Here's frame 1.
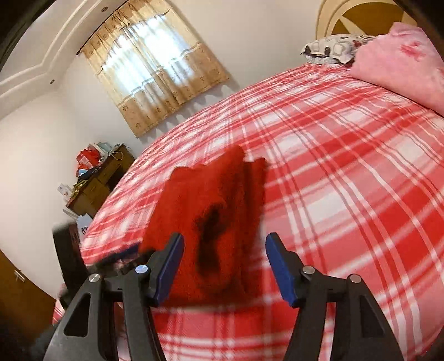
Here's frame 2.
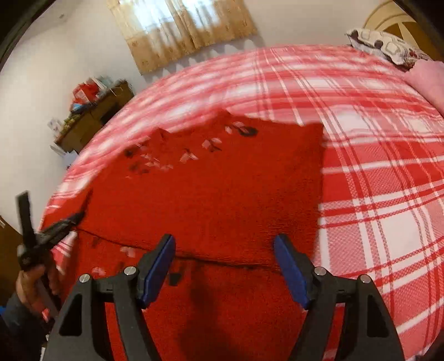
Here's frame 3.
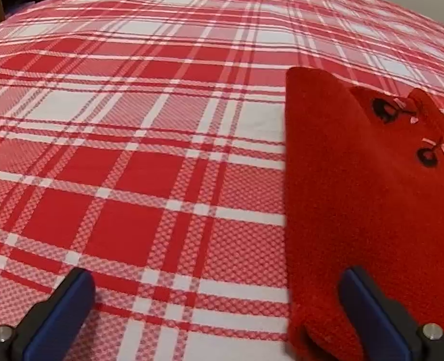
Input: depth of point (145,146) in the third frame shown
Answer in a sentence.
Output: From the look of it, point (145,146) in the third frame shown is 0.18 m from the camera.
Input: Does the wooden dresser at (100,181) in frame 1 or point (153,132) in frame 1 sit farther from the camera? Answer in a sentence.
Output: Between the wooden dresser at (100,181) in frame 1 and point (153,132) in frame 1, the greater distance from the camera belongs to point (153,132) in frame 1.
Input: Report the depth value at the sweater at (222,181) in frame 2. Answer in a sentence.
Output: From where the picture was taken, the sweater at (222,181) in frame 2 is about 0.17 m away.
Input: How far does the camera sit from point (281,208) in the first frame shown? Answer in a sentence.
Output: The distance between the lens and point (281,208) in the first frame shown is 0.21 m.
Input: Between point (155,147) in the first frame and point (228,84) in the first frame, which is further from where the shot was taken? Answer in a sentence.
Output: In terms of distance to the camera, between point (228,84) in the first frame and point (155,147) in the first frame the larger belongs to point (228,84) in the first frame.
